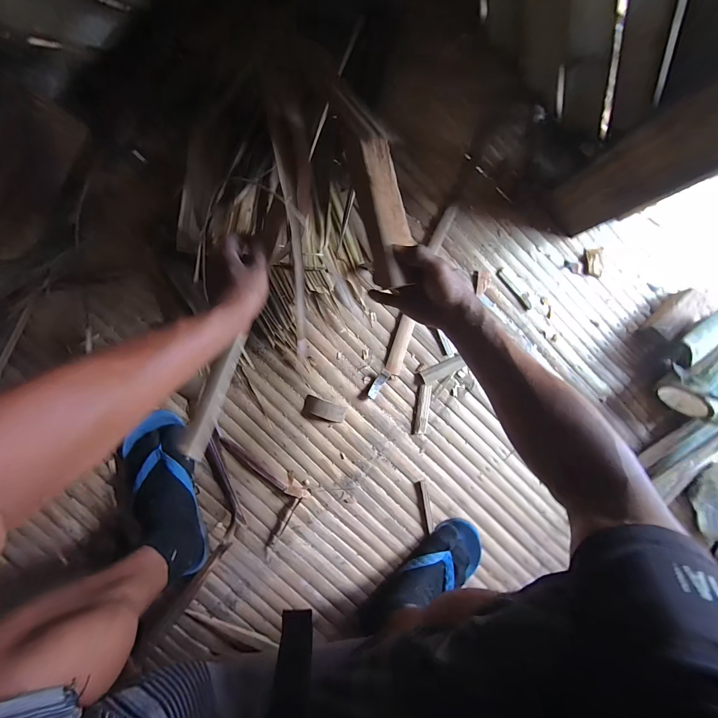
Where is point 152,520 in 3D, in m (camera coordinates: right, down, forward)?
(-0.303, 0.237, 0.453)

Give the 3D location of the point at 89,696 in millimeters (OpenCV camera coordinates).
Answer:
(-198, 249, 227)

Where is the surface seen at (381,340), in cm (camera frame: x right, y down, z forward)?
(4.0, -3.4, 55.5)

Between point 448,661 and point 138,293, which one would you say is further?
point 138,293

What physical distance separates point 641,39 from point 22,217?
96.9 centimetres

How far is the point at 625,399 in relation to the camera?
627 mm

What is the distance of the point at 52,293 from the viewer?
502mm

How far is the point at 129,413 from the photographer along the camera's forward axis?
0.813 ft

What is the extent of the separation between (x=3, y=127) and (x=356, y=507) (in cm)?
78.3

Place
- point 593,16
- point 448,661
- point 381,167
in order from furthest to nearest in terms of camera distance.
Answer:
point 593,16 → point 381,167 → point 448,661

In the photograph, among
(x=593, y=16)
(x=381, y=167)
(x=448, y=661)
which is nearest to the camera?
(x=448, y=661)

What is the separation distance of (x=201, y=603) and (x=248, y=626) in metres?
0.09

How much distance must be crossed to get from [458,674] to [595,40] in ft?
2.73

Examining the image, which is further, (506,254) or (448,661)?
(506,254)

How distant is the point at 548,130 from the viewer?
23.21 inches

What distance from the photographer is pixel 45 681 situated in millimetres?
198

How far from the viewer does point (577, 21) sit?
48.1 centimetres

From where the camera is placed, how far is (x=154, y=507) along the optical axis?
45.2 centimetres

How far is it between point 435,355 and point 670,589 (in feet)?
1.35

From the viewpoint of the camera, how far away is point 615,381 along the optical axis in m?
0.62

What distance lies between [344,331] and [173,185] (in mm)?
360

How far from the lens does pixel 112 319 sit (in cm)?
51.6

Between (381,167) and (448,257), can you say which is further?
(448,257)
